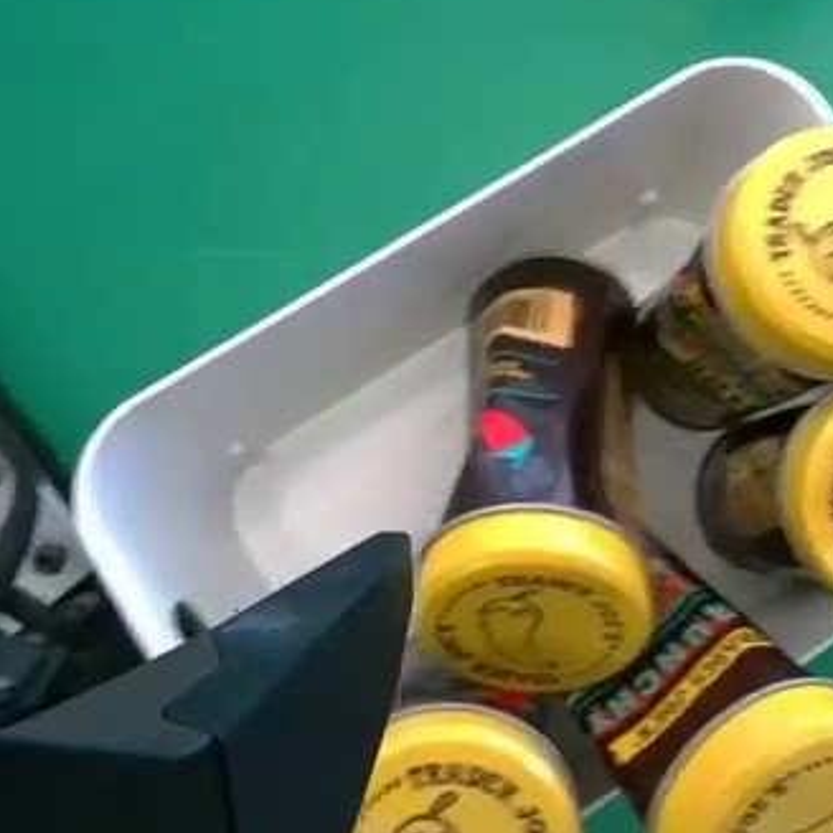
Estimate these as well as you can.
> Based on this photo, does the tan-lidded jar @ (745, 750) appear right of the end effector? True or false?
true
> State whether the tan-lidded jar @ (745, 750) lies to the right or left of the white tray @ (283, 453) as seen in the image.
right
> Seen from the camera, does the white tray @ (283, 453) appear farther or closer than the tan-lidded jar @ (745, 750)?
farther
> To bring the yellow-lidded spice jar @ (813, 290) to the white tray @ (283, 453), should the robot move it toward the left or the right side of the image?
left
